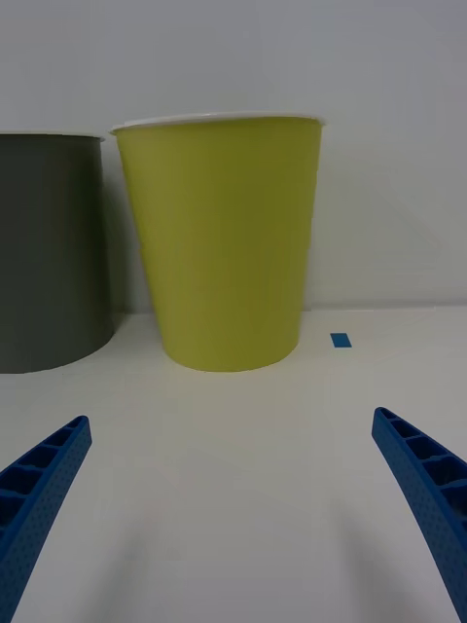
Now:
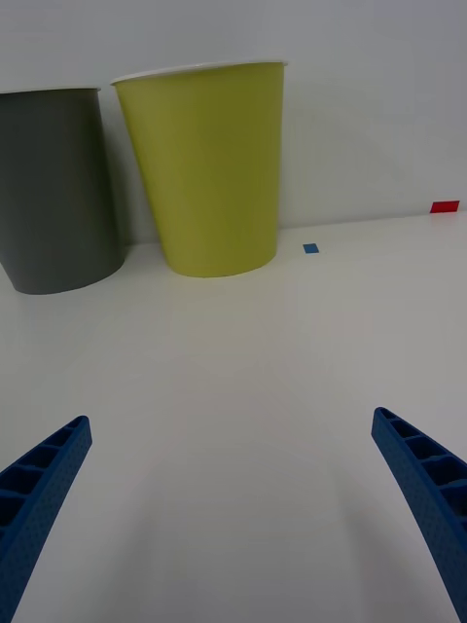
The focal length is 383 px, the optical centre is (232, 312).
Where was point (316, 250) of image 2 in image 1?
[347, 343]
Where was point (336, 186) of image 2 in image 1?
[372, 265]
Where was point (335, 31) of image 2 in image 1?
[380, 96]
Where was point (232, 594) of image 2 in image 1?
out of view
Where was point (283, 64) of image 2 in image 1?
[320, 124]
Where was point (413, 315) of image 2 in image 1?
out of view
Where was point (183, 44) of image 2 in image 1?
[206, 99]
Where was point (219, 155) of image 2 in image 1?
[235, 223]
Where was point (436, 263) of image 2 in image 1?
out of view
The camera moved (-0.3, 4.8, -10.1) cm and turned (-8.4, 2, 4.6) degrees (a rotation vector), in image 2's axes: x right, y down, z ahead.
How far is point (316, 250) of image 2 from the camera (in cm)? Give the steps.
Same point in image 1: (347, 343)
Lens distortion: small
Without the rotation = (347, 343) rotated by (8.4, -2, -4.6) degrees = (332, 278)
Parallax in y = 278 − 250 = 28 px
Pixels from centre = 278 − 312 = -34 px
Depth = (focal length × move down − pixels from centre × move ahead) / parallax = (383 × 4.8 − (-34) × (-10.1)) / 28 = (1838.4 − 343.4) / 28 = 1495 / 28 = 53.4 cm
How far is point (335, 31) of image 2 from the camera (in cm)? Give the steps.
Same point in image 1: (380, 96)
Lens distortion: small
Without the rotation = (380, 96) rotated by (8.4, -2, -4.6) degrees = (358, 6)
Parallax in y = 6 − 31 = -25 px
Pixels from centre = 6 − 312 = -306 px
Depth = (focal length × move down − pixels from centre × move ahead) / parallax = (383 × 4.8 − (-306) × (-10.1)) / (-25) = (1838.4 − 3090.6) / (-25) = -1252.2 / (-25) = 50.1 cm
